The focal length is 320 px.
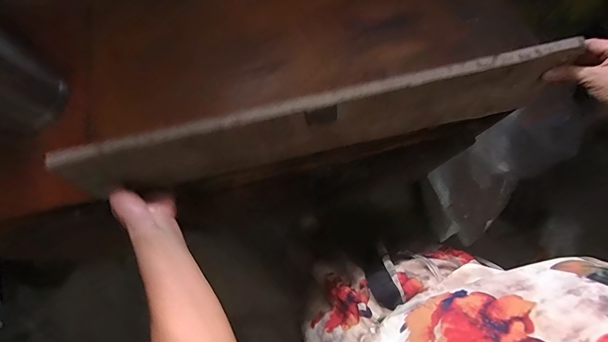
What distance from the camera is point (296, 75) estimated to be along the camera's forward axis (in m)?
0.543

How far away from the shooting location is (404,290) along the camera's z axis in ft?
1.364

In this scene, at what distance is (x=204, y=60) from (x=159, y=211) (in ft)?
1.267

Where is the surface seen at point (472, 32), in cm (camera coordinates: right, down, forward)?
(31.4, -25.8, 60.4)

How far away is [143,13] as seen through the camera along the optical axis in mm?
645

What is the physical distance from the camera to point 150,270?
0.385 meters

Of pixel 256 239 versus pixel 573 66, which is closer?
pixel 573 66

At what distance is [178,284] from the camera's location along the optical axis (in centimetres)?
37.4

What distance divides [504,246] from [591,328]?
1.288 meters

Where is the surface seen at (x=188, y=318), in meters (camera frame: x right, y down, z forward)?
(-0.126, 0.160, 0.352)

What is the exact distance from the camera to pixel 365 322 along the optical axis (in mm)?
408

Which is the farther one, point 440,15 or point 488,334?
point 440,15

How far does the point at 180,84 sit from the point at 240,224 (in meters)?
0.563

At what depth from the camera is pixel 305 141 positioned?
49.1 cm

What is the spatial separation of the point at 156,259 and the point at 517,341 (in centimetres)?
36.4

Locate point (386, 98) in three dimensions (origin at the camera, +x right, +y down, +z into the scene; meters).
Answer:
(0.115, -0.101, 0.453)

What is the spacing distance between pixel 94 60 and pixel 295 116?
0.455m

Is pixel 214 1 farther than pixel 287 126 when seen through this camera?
Yes

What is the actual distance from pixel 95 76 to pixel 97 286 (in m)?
1.082

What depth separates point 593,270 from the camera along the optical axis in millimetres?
225

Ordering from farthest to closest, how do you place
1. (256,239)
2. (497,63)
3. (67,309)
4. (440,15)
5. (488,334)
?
(67,309), (256,239), (440,15), (497,63), (488,334)

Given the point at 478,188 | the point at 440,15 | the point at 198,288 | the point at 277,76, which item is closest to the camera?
the point at 198,288

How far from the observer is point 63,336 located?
1.204m
